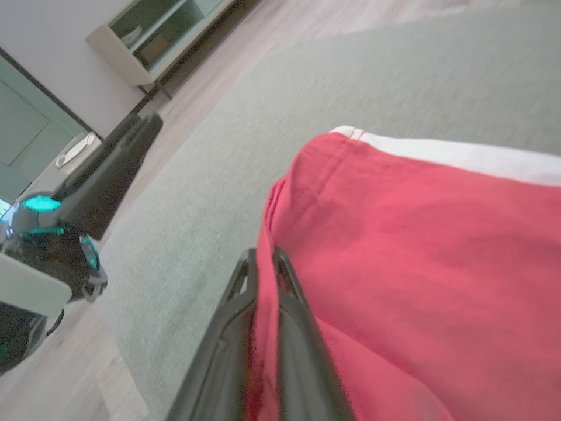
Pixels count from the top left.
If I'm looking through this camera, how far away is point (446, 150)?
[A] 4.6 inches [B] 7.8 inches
B
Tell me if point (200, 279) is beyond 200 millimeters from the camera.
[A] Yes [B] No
A
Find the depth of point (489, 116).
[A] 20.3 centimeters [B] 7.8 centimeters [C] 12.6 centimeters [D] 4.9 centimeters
A
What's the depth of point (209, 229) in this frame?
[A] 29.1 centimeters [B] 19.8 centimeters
A
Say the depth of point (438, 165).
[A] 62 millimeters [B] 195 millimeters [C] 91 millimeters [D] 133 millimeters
B
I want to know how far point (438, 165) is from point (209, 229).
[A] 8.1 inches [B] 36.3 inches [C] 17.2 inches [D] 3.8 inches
A
